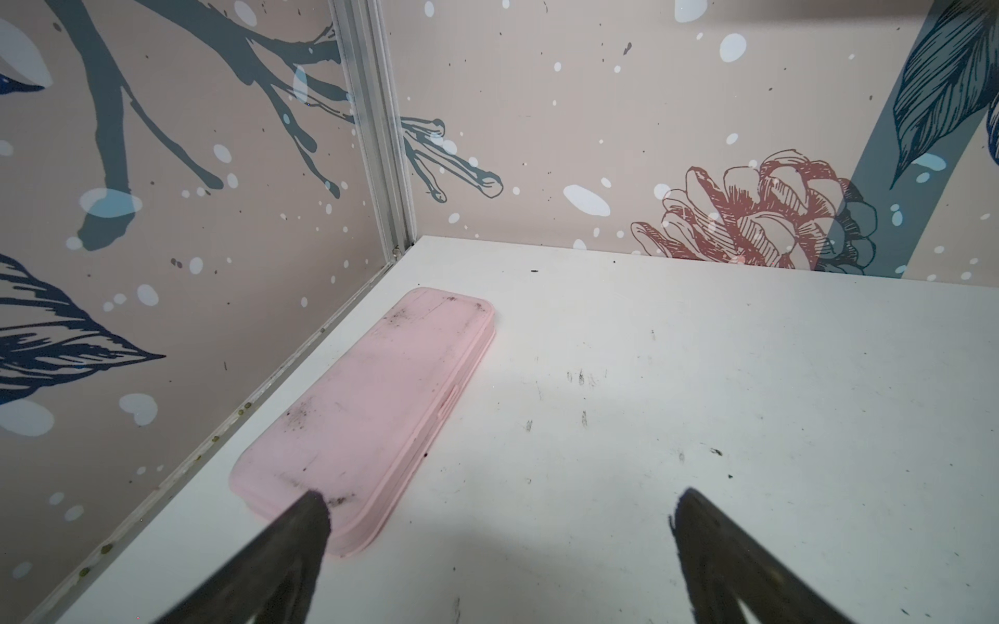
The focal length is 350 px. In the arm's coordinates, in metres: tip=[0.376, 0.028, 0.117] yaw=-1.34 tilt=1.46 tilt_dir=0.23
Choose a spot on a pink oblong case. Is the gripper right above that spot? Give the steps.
Pink oblong case: pixel (368, 411)
Going straight down, the gripper lands: below the image
Offset right in the image ~ -0.084 m
Offset up in the image ~ 0.102 m
Image right, in the arm's axes = (cos(yaw), sin(yaw)) = (cos(-1.34), sin(-1.34)) = (0.229, -0.973)
Image up, in the arm's axes = (-sin(yaw), cos(yaw)) = (0.973, 0.229)
Move = offset right * image right + offset up * image up = -0.084 * (0.229, -0.973) + 0.102 * (0.973, 0.229) = (0.080, 0.105) m
Target = tip + move = (0.376, 0.028) + (0.080, 0.105) = (0.456, 0.133) m
Distance to move = sqrt(0.080**2 + 0.105**2) = 0.132 m
Lined up (within 0.02 m)? 0.132 >= 0.02, so no
